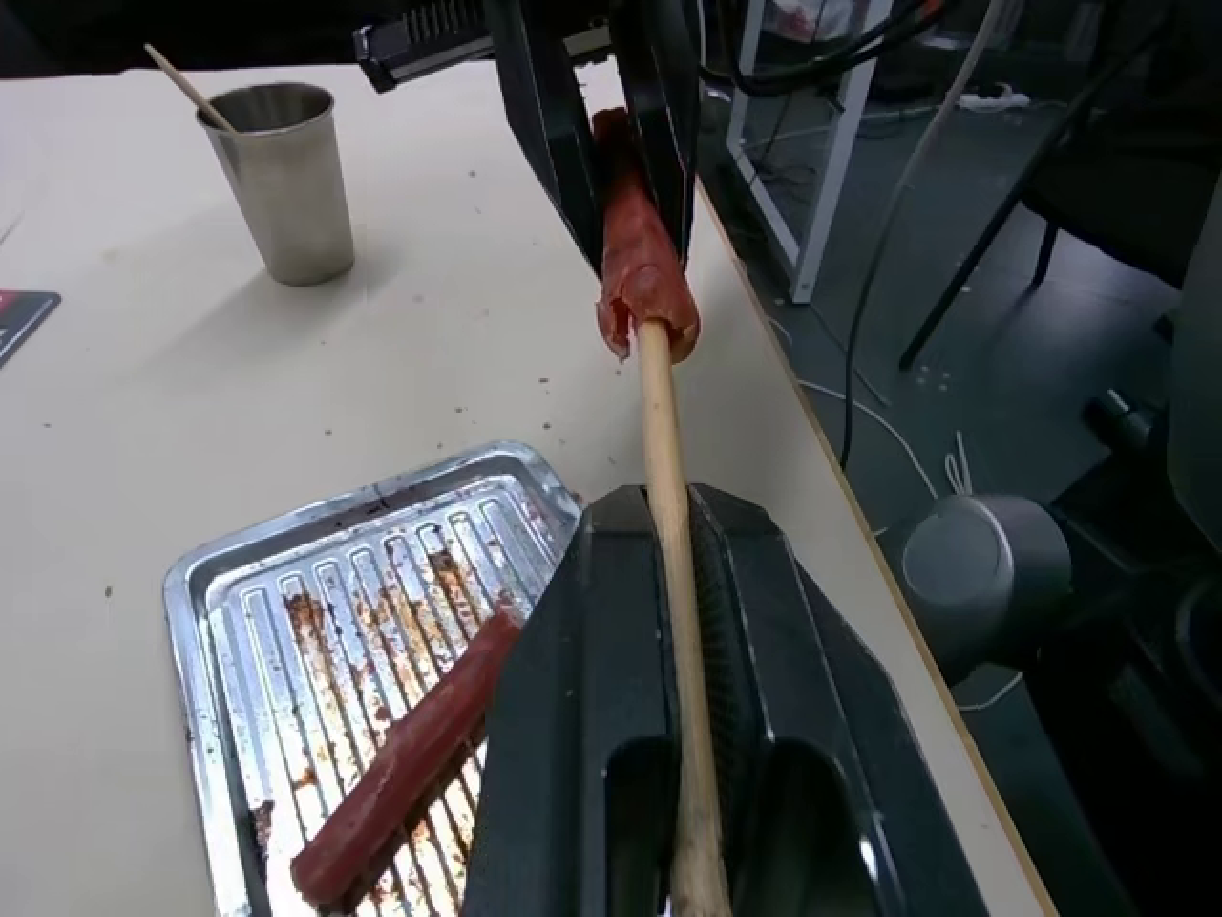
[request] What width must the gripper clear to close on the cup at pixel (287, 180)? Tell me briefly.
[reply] roughly 53mm
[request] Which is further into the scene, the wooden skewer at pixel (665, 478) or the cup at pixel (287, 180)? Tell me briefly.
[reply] That would be the cup.
